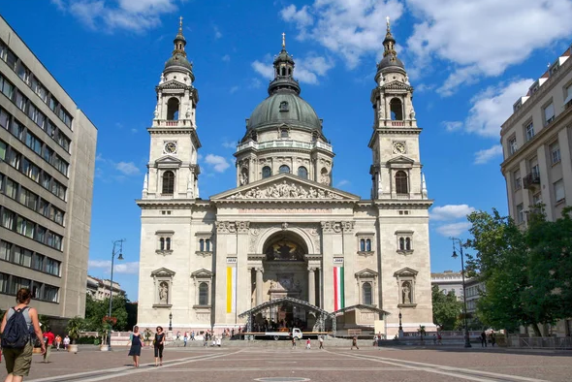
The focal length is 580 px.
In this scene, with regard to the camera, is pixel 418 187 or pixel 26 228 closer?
pixel 26 228

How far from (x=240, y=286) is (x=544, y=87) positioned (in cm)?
3431

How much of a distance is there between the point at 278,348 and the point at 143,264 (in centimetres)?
2317

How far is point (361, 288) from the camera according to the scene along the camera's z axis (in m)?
62.2

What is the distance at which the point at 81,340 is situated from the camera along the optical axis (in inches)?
2351

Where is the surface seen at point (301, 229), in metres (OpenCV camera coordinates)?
(1.62, 4.13, 62.95)

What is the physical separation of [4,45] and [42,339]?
146 feet

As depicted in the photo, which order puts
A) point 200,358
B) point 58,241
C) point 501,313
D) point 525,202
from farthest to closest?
1. point 58,241
2. point 525,202
3. point 501,313
4. point 200,358

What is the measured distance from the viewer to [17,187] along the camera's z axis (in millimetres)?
49243

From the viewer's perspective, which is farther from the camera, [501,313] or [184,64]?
[184,64]

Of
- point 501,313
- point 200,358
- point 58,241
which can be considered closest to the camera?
point 200,358

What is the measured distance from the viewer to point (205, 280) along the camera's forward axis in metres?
62.6

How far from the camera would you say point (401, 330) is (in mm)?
57886

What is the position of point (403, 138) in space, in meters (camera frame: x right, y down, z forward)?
(13.46, -6.04, 66.70)

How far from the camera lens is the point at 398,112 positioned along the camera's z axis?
69945 millimetres

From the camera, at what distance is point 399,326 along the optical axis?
193 ft

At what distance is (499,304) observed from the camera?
3860 centimetres

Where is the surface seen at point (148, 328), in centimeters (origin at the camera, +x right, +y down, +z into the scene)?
(-1411, 1411, 6003)

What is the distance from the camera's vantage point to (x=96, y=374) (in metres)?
16.5

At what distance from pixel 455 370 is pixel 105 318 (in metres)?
40.8

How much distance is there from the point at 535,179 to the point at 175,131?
38697 mm

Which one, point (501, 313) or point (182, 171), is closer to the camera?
point (501, 313)

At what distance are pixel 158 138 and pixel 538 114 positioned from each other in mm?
40083
